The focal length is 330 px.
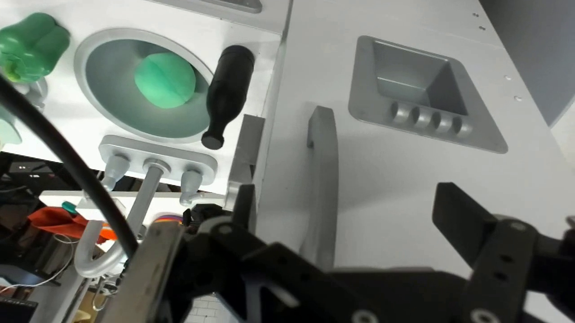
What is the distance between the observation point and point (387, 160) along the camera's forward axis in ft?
0.785

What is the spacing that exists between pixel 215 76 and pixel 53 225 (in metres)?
1.257

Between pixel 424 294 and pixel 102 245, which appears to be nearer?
pixel 424 294

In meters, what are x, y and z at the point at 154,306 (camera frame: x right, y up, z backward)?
(-0.032, -0.035, -0.081)

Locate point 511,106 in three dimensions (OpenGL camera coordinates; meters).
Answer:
(0.222, 0.054, -0.326)

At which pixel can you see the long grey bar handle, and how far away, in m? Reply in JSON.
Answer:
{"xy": [325, 179], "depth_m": 0.189}

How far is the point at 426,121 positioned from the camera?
0.887ft

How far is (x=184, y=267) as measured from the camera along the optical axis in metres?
0.108

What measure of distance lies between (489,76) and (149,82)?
37.0 centimetres

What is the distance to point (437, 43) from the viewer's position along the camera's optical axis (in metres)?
0.367

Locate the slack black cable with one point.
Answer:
(68, 160)

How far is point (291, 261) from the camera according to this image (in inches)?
3.57

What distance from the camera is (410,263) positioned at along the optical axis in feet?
0.628

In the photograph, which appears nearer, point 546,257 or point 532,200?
point 546,257

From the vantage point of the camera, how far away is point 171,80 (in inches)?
14.48

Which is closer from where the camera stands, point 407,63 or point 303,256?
point 303,256

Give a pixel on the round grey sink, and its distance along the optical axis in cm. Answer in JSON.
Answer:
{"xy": [109, 96], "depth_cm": 38.7}

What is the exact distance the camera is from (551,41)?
0.402 meters

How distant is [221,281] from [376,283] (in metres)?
0.055

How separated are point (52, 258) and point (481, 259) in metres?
2.116
